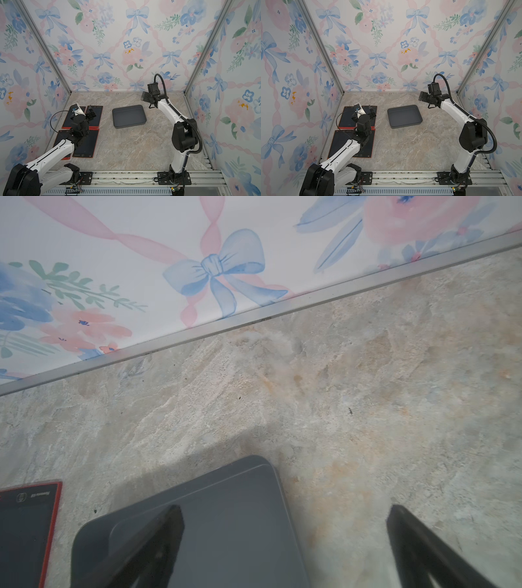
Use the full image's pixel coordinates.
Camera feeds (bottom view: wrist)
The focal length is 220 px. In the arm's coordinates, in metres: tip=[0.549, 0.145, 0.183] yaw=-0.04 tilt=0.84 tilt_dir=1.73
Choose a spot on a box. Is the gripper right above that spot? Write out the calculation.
Box: pixel (231, 518)
Spot straight below the gripper: (321, 494)
Gap right in the picture ≈ -0.105 m
Gap up in the picture ≈ -0.025 m
Picture right, in the arm's axes = (cos(yaw), sin(yaw)) = (cos(-0.04), sin(-0.04)) = (0.999, -0.040)
Picture up, in the arm's axes = (-sin(yaw), cos(yaw)) = (0.040, 0.999)
Move = gap right * picture right + gap up * picture up = -0.105 * (0.999, -0.040) + (-0.025) * (0.040, 0.999) = (-0.106, -0.021) m
Goal = tip + move = (0.549, 0.145) + (-0.106, -0.021) = (0.443, 0.124) m
Distance to move = sqrt((-0.106)^2 + (-0.021)^2) = 0.108 m
Lined up (within 0.02 m)? 0.108 >= 0.02, so no
